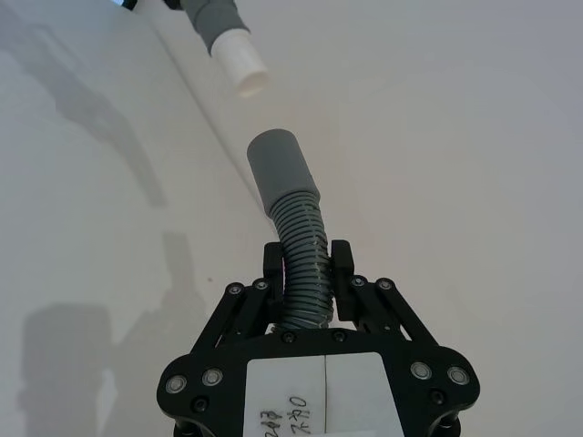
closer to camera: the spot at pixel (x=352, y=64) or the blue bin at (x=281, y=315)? No blue bin in view.
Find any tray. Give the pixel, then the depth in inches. Not in frame.
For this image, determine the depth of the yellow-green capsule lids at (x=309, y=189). Not found.
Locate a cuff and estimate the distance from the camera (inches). (x=281, y=167), 7.0 inches
